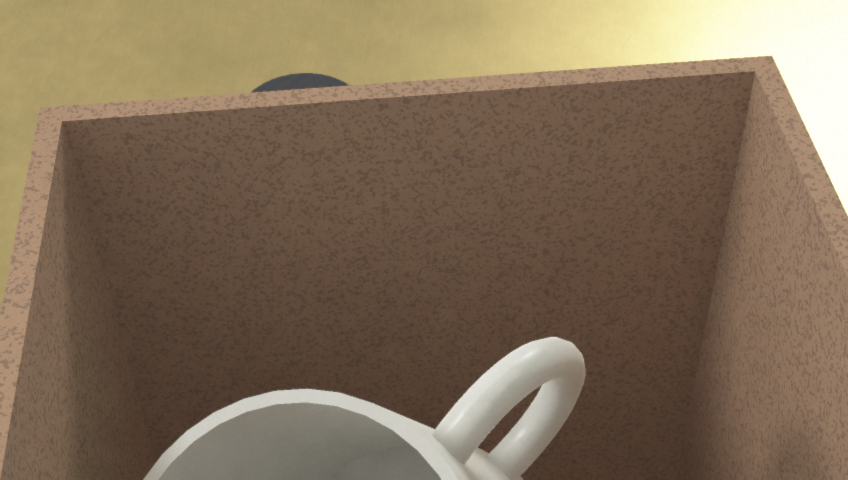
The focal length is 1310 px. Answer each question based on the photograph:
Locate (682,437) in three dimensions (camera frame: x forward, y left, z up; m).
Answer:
(0.469, -0.093, -0.071)

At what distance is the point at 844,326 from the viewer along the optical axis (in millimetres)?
304

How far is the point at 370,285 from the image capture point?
40.0 cm

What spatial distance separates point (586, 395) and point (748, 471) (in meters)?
0.07

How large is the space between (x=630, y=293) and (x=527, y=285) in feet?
0.11

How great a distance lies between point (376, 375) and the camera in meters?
0.43

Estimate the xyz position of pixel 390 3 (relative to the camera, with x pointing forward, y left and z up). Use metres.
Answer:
(0.769, 0.020, 0.139)

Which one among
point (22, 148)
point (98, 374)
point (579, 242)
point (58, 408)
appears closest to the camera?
point (58, 408)

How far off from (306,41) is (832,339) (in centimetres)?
48.1

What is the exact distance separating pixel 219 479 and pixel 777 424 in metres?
0.15

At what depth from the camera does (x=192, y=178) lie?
0.36m

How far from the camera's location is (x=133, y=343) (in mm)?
409

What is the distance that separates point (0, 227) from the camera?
2.094ft

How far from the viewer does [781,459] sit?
35.9cm

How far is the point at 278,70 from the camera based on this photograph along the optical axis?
725 mm

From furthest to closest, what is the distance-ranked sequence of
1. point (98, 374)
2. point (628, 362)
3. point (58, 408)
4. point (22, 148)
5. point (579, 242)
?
point (22, 148)
point (628, 362)
point (579, 242)
point (98, 374)
point (58, 408)

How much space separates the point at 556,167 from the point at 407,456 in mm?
93

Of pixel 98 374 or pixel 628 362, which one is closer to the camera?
pixel 98 374

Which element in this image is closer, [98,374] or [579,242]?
[98,374]

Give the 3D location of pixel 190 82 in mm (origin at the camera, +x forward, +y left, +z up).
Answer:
(718, 129, 87)

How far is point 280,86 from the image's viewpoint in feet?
1.62

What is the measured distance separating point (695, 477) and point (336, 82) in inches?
7.72

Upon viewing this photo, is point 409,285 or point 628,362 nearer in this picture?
point 409,285
